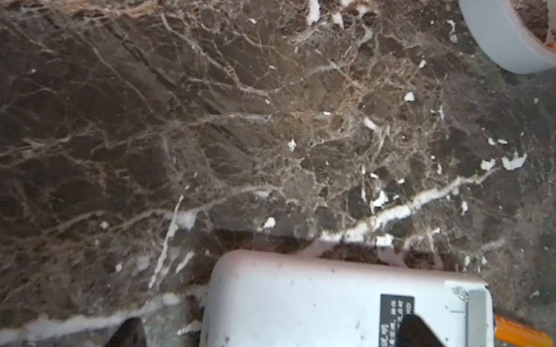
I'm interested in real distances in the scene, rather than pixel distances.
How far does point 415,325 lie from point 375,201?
0.356 feet

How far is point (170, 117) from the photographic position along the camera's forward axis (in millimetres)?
159

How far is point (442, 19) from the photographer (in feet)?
0.743

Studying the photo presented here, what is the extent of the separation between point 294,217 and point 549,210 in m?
0.167

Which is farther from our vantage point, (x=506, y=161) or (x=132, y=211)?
(x=506, y=161)

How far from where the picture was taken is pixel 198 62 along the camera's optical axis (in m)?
0.165

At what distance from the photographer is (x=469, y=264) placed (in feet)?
0.741

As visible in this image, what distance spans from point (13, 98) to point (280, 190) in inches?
4.01

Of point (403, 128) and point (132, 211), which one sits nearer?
point (132, 211)

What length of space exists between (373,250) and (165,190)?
0.096 m

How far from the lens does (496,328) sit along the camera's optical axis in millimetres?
218

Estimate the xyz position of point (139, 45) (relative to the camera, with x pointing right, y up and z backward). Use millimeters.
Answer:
(-52, 45, -154)

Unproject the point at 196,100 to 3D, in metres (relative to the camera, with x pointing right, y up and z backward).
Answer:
(-0.032, 0.027, -0.164)

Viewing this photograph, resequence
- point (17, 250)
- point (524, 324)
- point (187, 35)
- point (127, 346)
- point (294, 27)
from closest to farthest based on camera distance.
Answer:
point (127, 346)
point (17, 250)
point (187, 35)
point (294, 27)
point (524, 324)

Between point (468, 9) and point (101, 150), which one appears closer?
point (101, 150)

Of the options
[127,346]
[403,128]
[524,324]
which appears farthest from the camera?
[524,324]

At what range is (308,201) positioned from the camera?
18.5cm

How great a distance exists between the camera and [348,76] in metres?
0.197

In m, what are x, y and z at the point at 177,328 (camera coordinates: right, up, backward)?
(-0.036, -0.049, -0.161)

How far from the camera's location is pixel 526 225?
0.247 metres

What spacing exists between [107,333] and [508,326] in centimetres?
18.2

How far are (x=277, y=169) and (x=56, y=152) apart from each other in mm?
82

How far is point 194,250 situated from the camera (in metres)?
0.163
